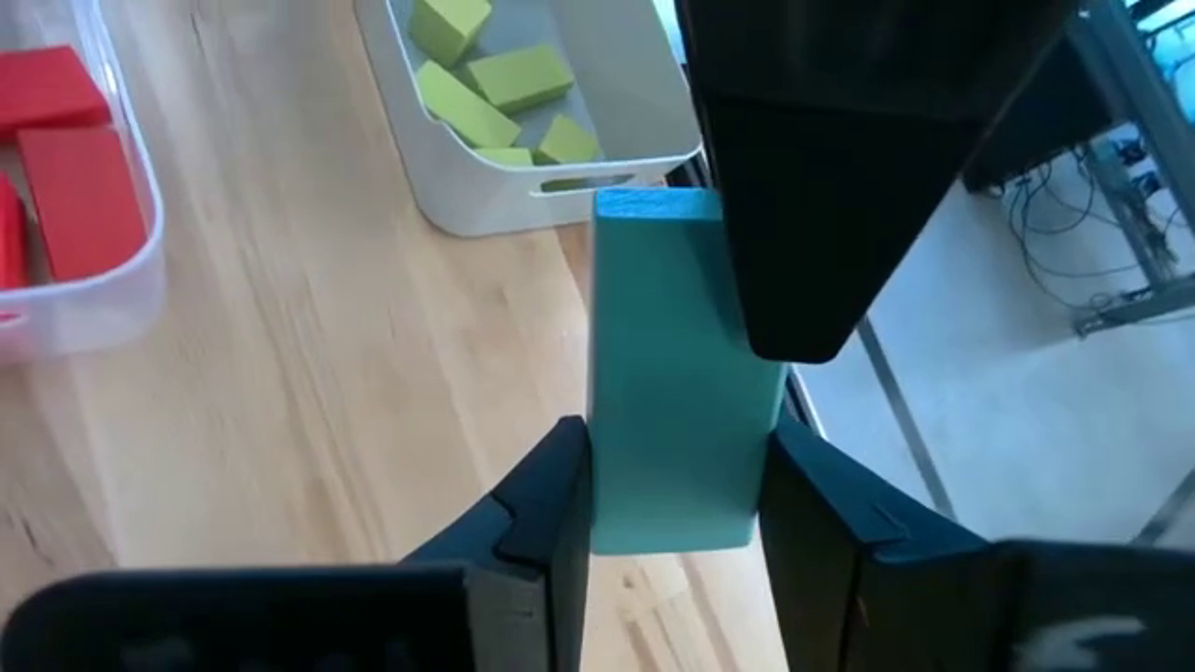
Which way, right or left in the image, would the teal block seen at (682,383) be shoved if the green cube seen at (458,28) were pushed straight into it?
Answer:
right
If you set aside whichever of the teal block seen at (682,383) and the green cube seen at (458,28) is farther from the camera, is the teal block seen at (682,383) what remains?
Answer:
yes
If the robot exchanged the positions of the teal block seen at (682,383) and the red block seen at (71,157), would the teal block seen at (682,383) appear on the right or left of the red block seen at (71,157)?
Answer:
left
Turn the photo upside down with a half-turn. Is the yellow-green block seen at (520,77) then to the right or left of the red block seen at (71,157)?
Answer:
left
